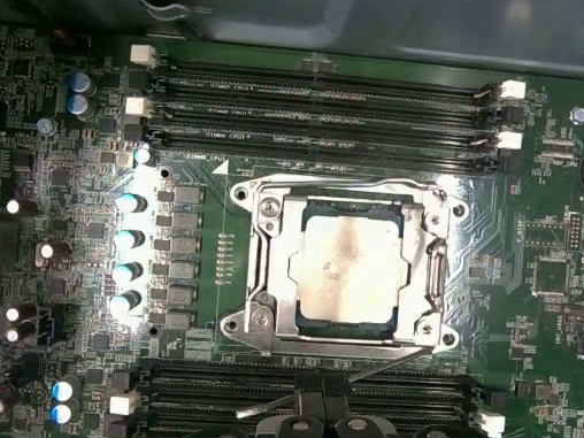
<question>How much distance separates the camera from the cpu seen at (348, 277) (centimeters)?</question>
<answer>Approximately 19.0 centimeters.</answer>
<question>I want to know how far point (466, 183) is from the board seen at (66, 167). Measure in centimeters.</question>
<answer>Looks like 17.3 centimeters.</answer>
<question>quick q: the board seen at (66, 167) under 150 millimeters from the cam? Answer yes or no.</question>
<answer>no</answer>
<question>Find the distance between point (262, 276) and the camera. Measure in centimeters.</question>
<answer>Depth: 19.2 centimeters.</answer>
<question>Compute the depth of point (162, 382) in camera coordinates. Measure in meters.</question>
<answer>Maybe 0.190 meters.</answer>
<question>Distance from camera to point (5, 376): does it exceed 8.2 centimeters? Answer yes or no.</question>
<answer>yes</answer>
